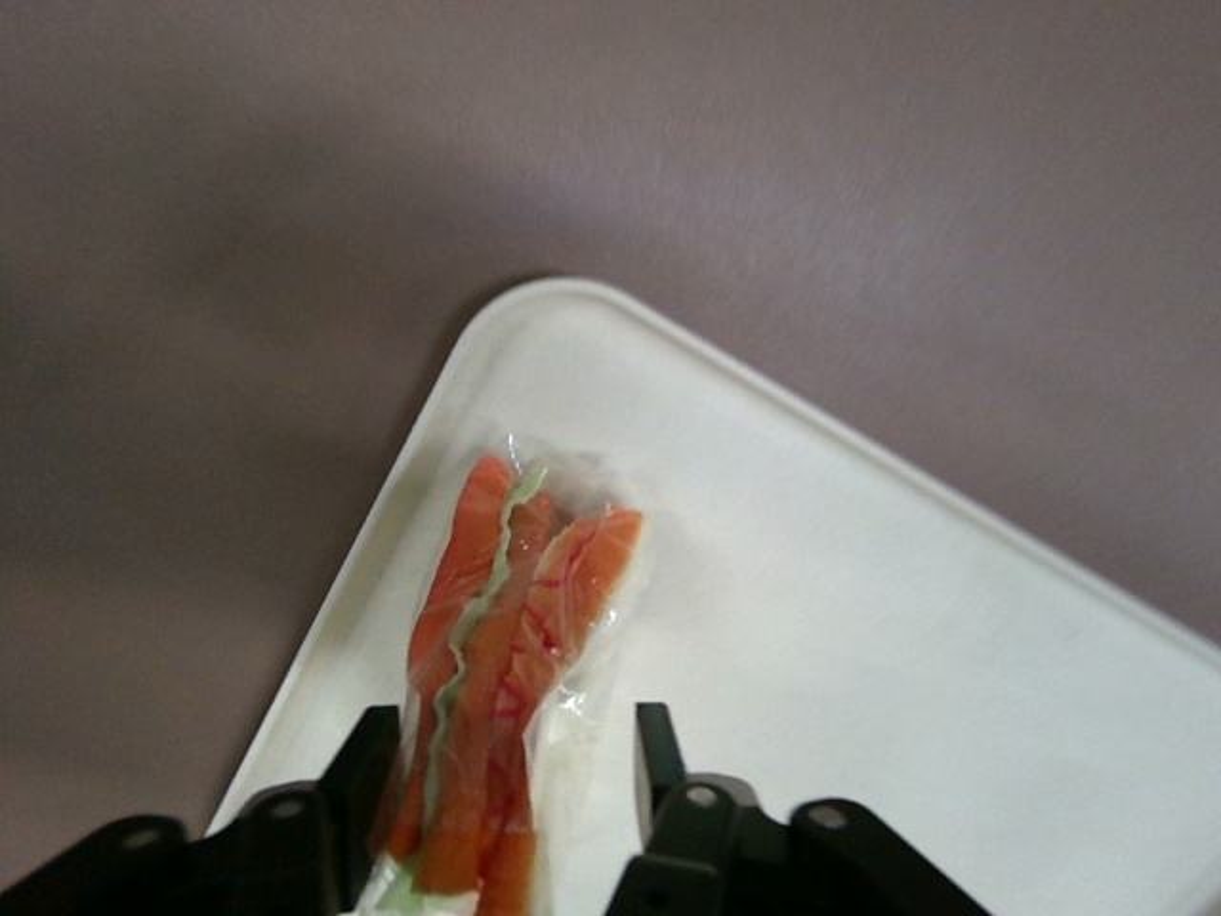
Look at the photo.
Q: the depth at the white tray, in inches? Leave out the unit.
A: 9.6
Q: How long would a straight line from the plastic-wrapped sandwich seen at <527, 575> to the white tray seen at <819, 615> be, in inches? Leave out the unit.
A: 4.2
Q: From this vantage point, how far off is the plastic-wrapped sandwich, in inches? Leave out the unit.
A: 7.5
